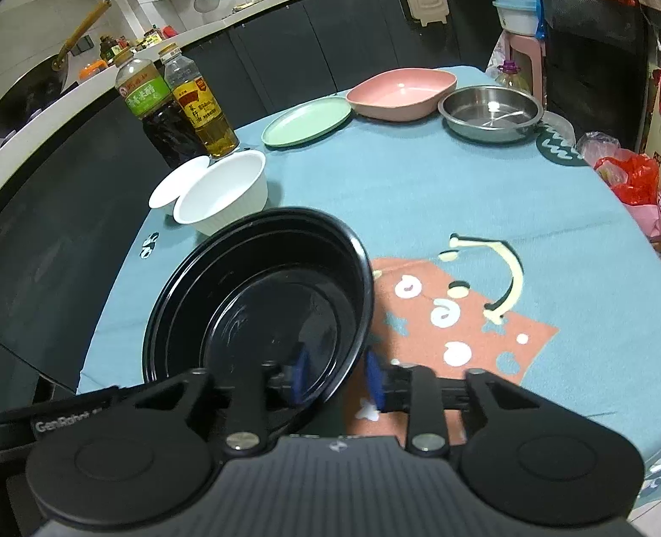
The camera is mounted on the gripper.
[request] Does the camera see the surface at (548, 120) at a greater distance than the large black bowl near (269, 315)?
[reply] yes
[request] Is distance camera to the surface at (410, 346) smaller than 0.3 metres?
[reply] yes
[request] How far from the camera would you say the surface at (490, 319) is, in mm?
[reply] 172
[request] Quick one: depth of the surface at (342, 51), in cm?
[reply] 125.2
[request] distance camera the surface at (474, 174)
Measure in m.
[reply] 0.254
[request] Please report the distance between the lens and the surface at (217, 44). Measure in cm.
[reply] 103.2
